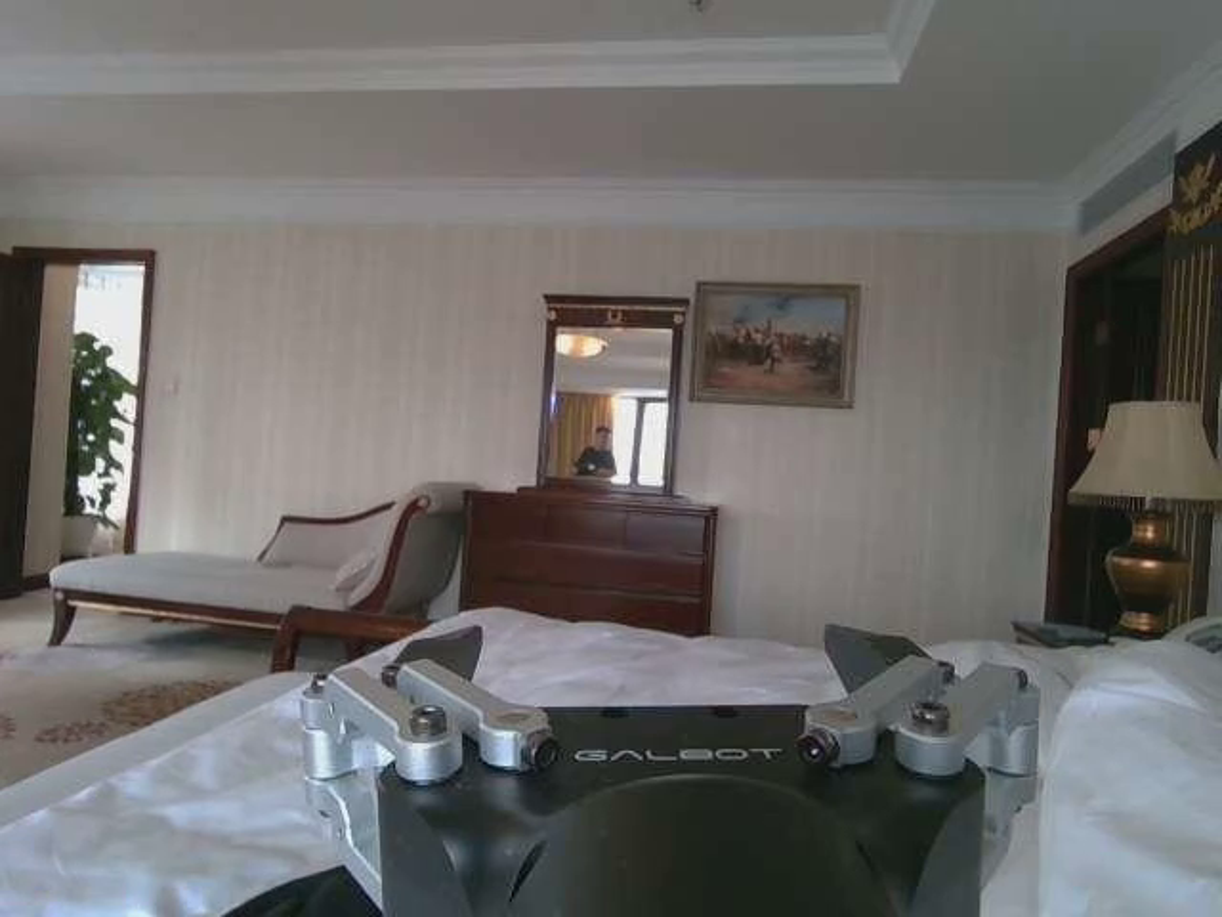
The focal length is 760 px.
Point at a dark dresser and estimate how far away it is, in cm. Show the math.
Position in the image: (566, 553)
Edges: (464, 544), (712, 569)
Size in the image = sqrt((712 - 464)**2 + (569 - 544)**2) = 249 px
True size ~ 111.7 cm
Distance from the camera = focal length * true size / size in the image = 760 * 111.7 / 249 = 340.9 cm
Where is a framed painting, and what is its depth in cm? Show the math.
Position in the image: (770, 342)
Edges: (694, 340), (854, 347)
Size in the image = sqrt((854 - 694)**2 + (347 - 340)**2) = 160 px
True size ~ 76.6 cm
Distance from the camera = focal length * true size / size in the image = 760 * 76.6 / 160 = 363.8 cm
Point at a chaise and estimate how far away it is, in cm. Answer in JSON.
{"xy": [384, 558], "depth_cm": 319.0}
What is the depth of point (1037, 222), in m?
3.477
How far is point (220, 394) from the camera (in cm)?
407.3
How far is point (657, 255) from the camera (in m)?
3.753
